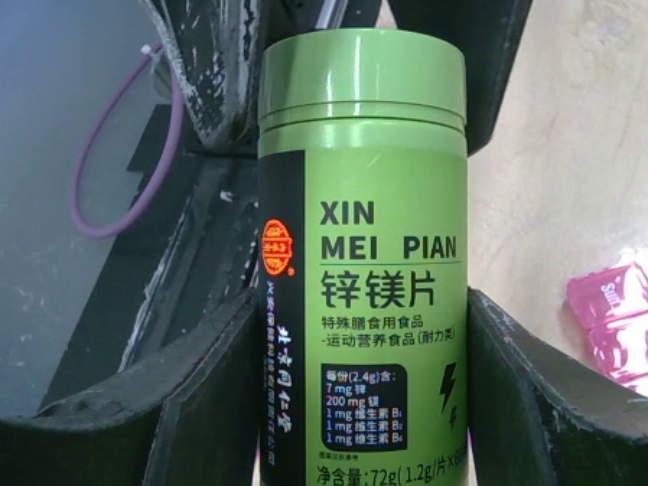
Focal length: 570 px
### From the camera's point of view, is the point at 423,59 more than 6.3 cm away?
Yes.

